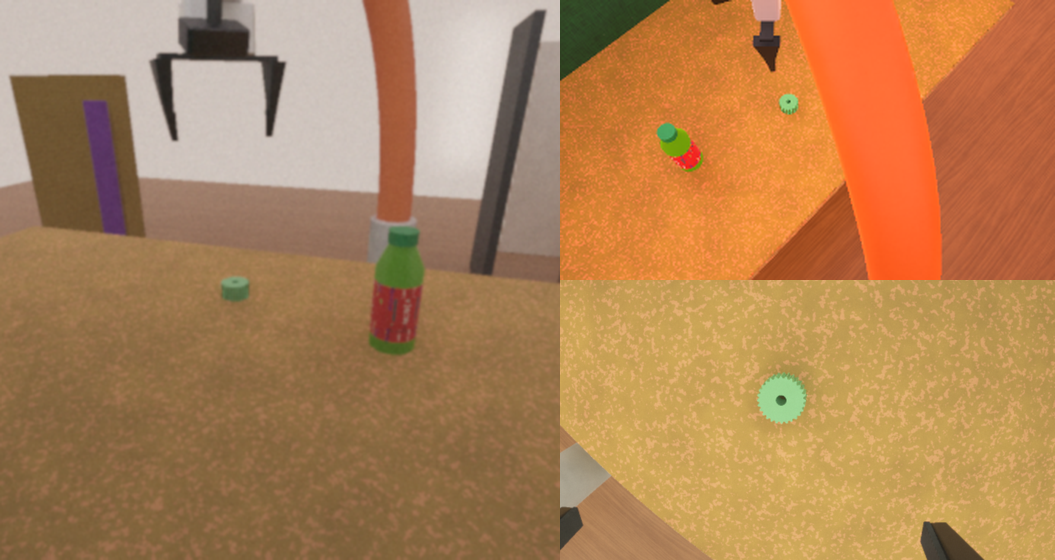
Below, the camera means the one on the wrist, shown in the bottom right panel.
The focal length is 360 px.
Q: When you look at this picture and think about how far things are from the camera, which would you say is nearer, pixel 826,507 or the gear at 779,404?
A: The closer one is the gear at 779,404.
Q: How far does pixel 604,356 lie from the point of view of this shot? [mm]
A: 293 millimetres or so.
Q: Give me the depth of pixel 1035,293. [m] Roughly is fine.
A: That's 0.26 metres.
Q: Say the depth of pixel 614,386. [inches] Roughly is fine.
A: I'd estimate 12 inches.
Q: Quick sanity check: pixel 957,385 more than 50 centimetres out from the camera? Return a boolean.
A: False
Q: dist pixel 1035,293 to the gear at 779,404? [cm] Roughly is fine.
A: About 24 centimetres apart.
